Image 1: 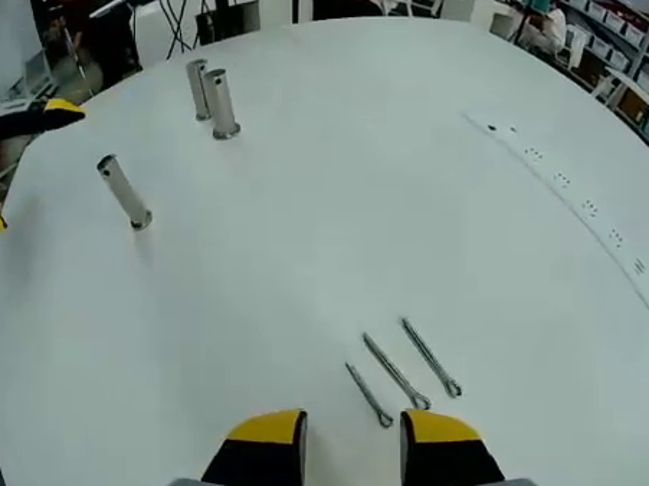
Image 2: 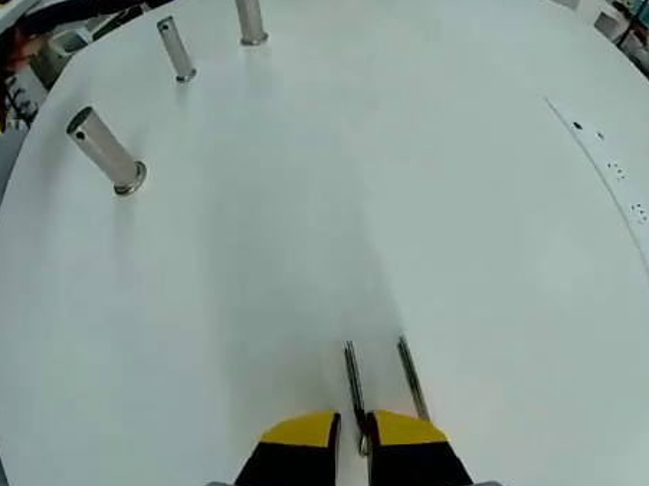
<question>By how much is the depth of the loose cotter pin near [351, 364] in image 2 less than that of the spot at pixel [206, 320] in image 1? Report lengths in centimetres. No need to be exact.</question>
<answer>4 cm</answer>
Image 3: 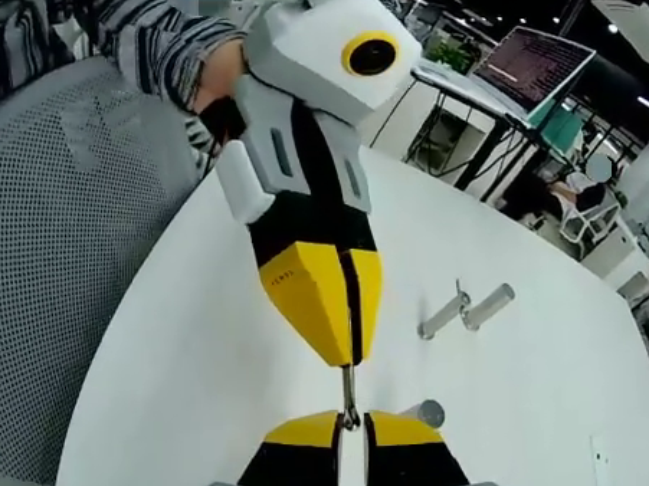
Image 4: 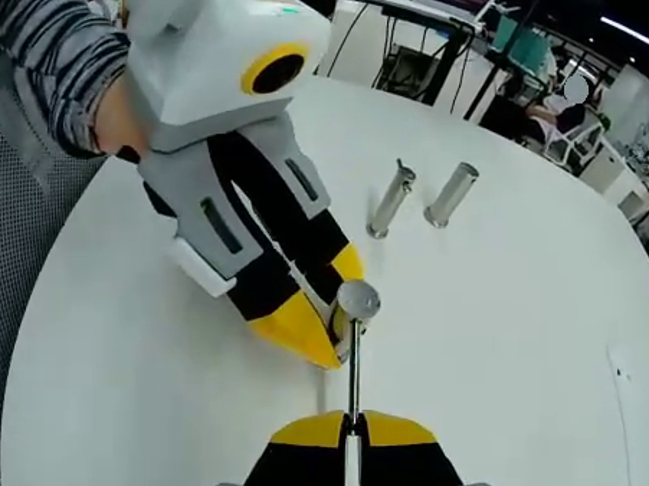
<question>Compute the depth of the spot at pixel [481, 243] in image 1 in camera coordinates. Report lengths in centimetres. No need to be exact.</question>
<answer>Approx. 19 cm</answer>
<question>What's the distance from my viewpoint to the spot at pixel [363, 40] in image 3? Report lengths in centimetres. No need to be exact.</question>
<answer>Approx. 11 cm</answer>
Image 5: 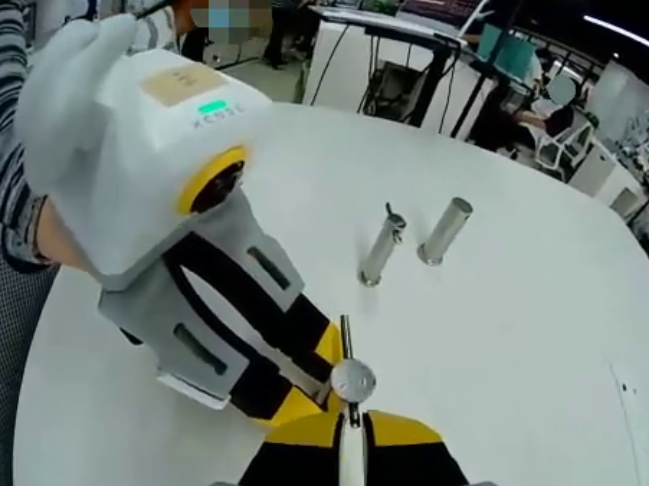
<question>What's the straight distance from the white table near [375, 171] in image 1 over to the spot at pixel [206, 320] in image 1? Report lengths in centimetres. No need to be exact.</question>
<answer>Approx. 16 cm</answer>
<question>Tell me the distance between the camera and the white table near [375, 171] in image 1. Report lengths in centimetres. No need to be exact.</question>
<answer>Approx. 23 cm</answer>
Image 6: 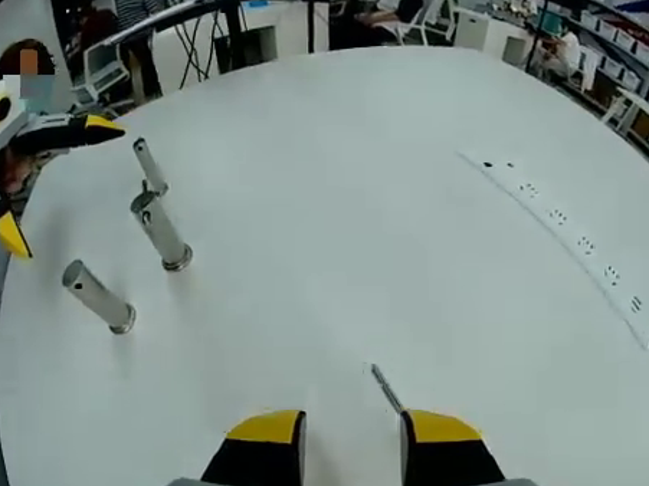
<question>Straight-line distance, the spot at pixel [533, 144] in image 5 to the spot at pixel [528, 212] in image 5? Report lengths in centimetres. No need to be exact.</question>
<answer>Approx. 204 cm</answer>
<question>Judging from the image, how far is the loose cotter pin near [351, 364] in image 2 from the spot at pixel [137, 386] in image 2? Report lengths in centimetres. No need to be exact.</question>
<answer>Approx. 11 cm</answer>
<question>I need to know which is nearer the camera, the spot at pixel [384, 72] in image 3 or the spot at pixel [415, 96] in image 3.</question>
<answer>The spot at pixel [384, 72] in image 3</answer>
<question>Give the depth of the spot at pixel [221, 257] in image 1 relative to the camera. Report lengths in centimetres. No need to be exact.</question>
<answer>Approx. 18 cm</answer>
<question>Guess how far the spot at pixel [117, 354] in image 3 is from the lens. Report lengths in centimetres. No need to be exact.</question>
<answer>Approx. 17 cm</answer>
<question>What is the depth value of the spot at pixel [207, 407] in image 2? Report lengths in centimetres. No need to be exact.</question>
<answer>Approx. 12 cm</answer>
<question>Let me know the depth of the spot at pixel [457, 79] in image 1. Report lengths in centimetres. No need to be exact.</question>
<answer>Approx. 36 cm</answer>
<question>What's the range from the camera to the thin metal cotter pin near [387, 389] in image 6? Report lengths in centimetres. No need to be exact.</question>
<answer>Approx. 15 cm</answer>
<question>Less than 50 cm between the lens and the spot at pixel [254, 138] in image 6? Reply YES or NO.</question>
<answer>YES</answer>
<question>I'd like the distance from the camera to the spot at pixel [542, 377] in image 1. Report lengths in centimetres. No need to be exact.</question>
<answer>Approx. 14 cm</answer>
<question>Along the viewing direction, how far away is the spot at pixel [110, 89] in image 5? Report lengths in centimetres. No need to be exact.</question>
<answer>Approx. 6 cm</answer>
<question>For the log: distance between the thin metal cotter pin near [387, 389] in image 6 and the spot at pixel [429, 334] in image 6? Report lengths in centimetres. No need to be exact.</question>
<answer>Approx. 5 cm</answer>
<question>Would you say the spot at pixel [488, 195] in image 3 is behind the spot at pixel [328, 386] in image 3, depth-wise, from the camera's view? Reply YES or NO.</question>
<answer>YES</answer>
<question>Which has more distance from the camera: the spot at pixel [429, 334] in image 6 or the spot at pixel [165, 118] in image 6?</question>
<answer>The spot at pixel [165, 118] in image 6</answer>
